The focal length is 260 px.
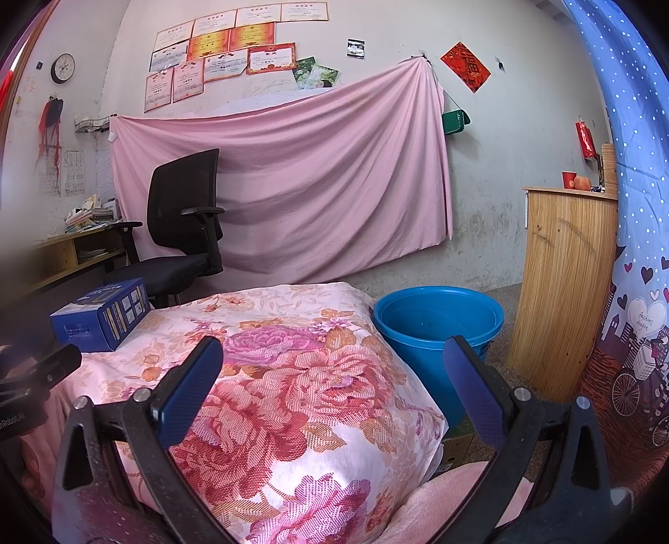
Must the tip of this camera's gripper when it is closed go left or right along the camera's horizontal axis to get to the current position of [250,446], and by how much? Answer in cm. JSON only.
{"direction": "left", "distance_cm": 6.0}

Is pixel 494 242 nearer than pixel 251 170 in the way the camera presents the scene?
No

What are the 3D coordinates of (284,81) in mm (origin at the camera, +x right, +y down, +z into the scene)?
(-246, -1006, 1122)

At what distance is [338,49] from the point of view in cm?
109.2

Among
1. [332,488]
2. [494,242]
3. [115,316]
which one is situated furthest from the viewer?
[494,242]

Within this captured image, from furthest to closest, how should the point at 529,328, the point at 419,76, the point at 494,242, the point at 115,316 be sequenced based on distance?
the point at 494,242 → the point at 419,76 → the point at 529,328 → the point at 115,316

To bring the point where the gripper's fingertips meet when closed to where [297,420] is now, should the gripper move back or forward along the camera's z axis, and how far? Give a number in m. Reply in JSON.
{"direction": "forward", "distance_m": 0.048}

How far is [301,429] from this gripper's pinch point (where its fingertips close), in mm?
96

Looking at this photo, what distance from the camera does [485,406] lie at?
0.210ft

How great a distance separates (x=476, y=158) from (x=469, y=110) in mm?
337

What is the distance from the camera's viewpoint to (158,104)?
3.413ft

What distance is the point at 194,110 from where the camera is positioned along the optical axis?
1095 mm

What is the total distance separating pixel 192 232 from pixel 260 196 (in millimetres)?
380

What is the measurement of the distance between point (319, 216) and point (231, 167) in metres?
0.53

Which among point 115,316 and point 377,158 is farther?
point 377,158

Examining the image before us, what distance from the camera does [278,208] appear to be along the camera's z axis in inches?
48.88

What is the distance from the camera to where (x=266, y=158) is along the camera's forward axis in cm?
118.2

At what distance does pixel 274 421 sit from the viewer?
0.578 ft

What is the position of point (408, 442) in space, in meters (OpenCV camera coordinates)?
(0.072, 0.161, 0.186)

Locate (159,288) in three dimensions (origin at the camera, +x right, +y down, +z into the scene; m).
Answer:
(-0.563, 0.074, 0.714)

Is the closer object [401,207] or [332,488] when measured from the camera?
[332,488]

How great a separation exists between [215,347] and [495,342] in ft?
4.27

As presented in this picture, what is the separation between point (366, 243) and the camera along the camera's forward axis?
4.340 feet

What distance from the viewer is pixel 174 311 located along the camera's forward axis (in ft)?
1.46

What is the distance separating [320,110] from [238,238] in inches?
30.59

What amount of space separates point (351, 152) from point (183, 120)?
920mm

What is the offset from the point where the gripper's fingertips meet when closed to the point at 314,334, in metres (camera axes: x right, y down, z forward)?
(-0.022, 0.058, 0.217)
